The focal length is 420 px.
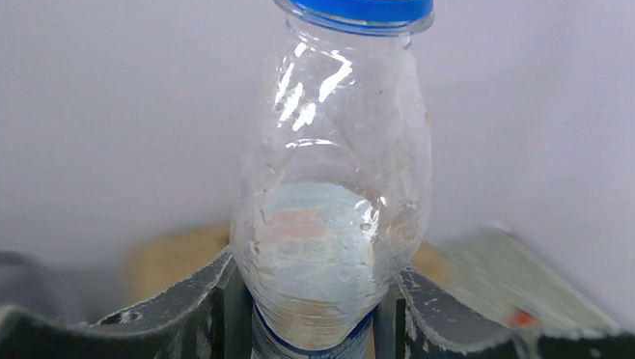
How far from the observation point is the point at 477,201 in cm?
89.4

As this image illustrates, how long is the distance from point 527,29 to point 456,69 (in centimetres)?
14.9

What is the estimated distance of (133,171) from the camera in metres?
0.587

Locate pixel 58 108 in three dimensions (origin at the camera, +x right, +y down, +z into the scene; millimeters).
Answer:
(-312, -85, 516)

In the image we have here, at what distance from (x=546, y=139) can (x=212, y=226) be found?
71.2 cm

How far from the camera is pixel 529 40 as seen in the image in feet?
2.368

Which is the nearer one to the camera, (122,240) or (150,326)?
(150,326)

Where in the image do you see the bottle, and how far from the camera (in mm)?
(333, 219), 98 mm

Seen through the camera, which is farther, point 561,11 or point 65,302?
point 561,11

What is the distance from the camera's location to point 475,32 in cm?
67.3

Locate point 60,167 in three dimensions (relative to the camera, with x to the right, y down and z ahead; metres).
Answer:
(-0.332, -0.015, 0.549)

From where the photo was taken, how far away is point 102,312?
68.2cm

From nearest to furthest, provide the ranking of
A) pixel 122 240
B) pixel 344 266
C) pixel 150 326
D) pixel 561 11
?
pixel 150 326 → pixel 344 266 → pixel 122 240 → pixel 561 11

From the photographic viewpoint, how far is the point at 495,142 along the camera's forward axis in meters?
0.822

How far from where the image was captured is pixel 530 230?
999mm

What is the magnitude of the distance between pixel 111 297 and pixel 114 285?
27 millimetres

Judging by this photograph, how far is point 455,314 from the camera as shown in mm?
76

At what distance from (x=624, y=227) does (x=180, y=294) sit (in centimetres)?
93.3
